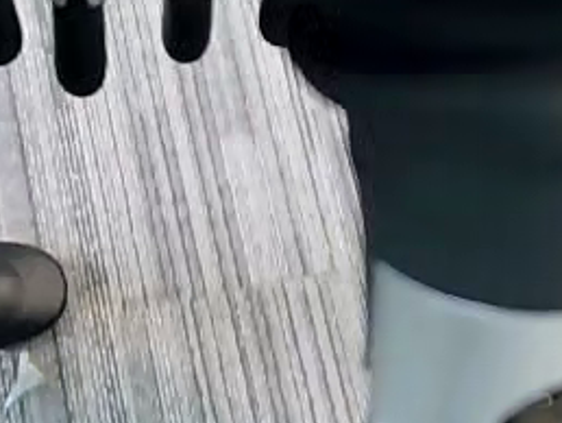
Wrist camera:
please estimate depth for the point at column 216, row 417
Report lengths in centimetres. Roughly 42.4 cm.
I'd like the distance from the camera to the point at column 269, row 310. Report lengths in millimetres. About 457 mm.
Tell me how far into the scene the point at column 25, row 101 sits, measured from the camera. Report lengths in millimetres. Estimated at 417 mm.
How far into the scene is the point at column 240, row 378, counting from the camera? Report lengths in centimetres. 43.7 cm from the camera.
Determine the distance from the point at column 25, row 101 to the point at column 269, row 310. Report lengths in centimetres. About 21.8 cm apart.
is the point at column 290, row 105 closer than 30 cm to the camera No
